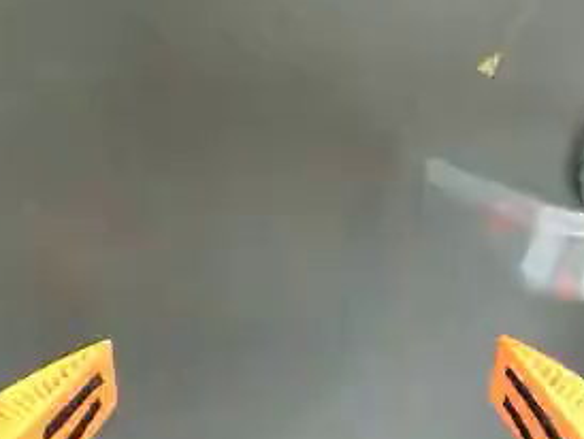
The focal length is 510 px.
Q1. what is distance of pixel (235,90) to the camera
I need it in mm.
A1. 160mm

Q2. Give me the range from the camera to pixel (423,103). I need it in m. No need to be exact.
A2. 0.18m

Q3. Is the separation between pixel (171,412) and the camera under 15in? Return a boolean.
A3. true

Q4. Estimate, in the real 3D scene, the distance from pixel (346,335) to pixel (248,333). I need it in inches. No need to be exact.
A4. 2in

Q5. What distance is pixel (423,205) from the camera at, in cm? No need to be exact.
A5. 20cm

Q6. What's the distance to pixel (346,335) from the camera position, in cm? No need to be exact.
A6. 22cm

